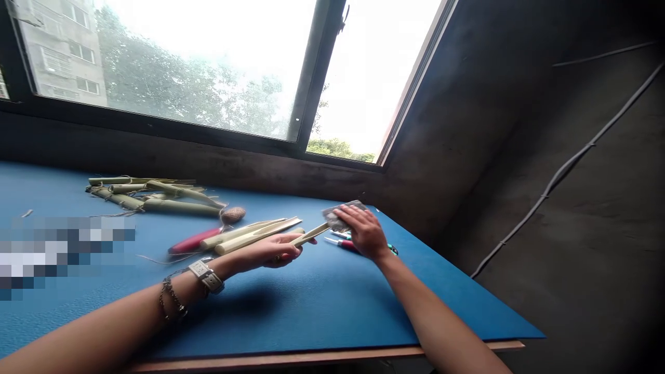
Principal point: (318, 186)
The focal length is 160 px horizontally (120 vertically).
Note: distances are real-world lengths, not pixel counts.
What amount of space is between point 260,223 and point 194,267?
214mm

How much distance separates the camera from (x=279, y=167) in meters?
0.730

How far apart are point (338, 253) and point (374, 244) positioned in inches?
4.71

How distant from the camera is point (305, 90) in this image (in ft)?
2.102

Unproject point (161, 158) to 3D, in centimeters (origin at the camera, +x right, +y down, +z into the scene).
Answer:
(-64.2, -15.3, 66.4)

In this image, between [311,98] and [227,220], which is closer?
[227,220]

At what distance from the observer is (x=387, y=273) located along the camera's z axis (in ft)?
0.885

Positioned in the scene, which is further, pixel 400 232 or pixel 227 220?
pixel 400 232

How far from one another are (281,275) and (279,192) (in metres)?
0.552

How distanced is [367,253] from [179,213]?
456 mm

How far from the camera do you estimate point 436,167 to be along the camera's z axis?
82.0 centimetres

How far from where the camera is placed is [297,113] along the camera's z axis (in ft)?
2.209

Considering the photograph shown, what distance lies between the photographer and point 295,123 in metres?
0.694

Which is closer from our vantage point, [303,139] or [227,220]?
[227,220]

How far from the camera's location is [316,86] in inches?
24.89

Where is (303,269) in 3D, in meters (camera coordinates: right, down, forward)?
(-0.028, 0.210, 0.311)

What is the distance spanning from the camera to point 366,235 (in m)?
0.297

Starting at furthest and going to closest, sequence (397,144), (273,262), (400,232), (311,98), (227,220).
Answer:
(397,144) > (311,98) > (400,232) > (227,220) > (273,262)

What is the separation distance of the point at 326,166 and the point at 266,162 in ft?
0.888

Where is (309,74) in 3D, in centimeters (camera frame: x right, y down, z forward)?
(-3.6, -56.6, 61.8)

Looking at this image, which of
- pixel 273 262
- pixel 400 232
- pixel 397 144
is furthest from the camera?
pixel 397 144

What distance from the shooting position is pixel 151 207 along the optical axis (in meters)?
0.408

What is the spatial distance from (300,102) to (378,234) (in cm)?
69.7
